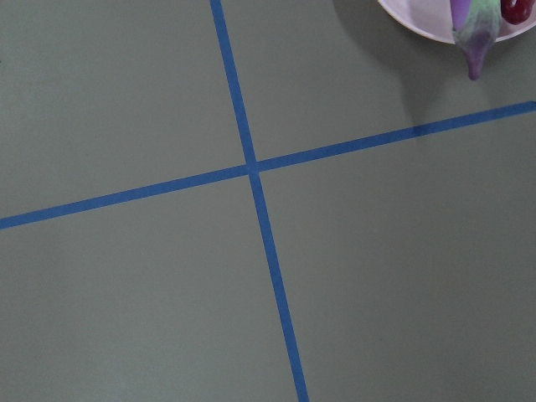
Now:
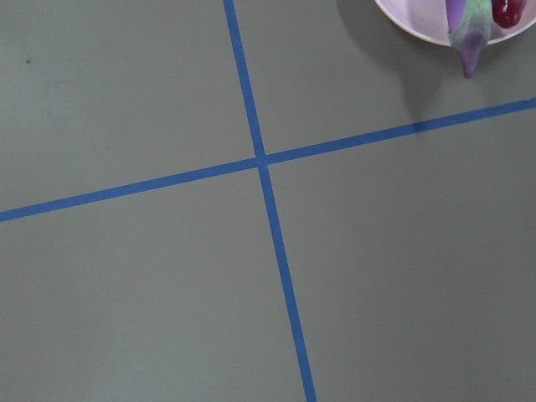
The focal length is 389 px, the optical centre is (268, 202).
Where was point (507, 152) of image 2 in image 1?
[514, 157]
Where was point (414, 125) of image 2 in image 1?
[414, 128]
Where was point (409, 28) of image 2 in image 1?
[410, 24]
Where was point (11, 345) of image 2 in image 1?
out of view
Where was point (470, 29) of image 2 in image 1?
[476, 27]
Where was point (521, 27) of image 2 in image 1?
[531, 22]
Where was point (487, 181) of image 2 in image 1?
[492, 188]
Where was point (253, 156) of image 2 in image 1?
[243, 163]
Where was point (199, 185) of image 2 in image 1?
[186, 194]
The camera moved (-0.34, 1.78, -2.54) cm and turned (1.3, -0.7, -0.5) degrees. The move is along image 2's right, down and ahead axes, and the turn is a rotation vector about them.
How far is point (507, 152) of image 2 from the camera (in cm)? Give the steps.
Same point in image 1: (514, 157)
Lens distortion: small
Without the rotation = (514, 157) rotated by (-1.3, 0.7, 0.5) degrees = (520, 168)
Parallax in y = 168 - 152 = 16 px
Pixels from centre = 168 - 202 = -34 px
Depth = (focal length * move down - pixels from centre * move ahead) / parallax = (389 * 1.78 - (-34) * (-2.54)) / 16 = (692.42 - 86.36) / 16 = 606.06 / 16 = 37.9 cm
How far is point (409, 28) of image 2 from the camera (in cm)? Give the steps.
Same point in image 1: (410, 24)
Lens distortion: small
Without the rotation = (410, 24) rotated by (-1.3, 0.7, 0.5) degrees = (415, 35)
Parallax in y = 35 - 28 = 7 px, too small to triangulate
Depth by eye ~ 35.9 cm
